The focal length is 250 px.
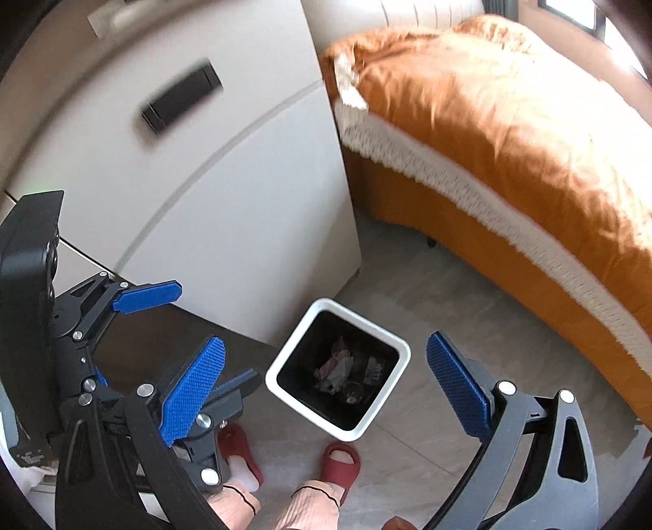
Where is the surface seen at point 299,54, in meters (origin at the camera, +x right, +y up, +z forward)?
(-0.028, 0.236, 0.201)

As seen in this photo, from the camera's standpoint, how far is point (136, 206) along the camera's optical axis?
0.17m

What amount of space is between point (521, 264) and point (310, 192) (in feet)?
1.50

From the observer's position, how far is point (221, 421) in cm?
9.6

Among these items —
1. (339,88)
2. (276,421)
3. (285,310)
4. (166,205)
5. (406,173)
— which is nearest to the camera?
(166,205)

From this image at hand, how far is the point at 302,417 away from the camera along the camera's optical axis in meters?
0.64

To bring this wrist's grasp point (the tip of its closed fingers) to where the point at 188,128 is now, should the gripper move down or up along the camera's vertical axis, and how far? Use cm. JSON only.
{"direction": "up", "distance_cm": 16.1}

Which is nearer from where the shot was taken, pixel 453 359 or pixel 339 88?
pixel 453 359

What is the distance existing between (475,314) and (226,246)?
0.70 meters

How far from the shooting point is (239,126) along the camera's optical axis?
21.4 cm

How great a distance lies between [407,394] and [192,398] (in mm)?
675

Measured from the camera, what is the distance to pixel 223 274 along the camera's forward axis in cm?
31.8

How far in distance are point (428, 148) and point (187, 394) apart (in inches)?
17.85

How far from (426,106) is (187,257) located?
442 mm

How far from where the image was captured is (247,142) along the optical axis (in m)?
0.23

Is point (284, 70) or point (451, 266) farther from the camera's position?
point (451, 266)

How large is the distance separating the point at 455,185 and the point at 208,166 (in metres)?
0.39

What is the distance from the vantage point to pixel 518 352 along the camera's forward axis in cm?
56.3

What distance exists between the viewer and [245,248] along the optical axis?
1.069 ft

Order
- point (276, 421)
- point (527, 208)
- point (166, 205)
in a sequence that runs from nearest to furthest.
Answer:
1. point (166, 205)
2. point (527, 208)
3. point (276, 421)

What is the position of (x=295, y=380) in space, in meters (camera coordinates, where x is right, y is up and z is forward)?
(-0.068, -0.259, 0.531)

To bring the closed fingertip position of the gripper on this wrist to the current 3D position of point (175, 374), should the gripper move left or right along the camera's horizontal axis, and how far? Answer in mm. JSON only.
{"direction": "left", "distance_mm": 57}

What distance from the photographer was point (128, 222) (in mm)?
176

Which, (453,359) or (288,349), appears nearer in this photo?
(453,359)

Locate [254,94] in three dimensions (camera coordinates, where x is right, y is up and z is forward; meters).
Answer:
(-0.071, 0.175, 0.201)

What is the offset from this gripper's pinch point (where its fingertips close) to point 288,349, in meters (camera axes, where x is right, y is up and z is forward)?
(-0.070, -0.113, 0.315)

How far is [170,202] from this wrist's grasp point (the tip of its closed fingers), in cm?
19.6
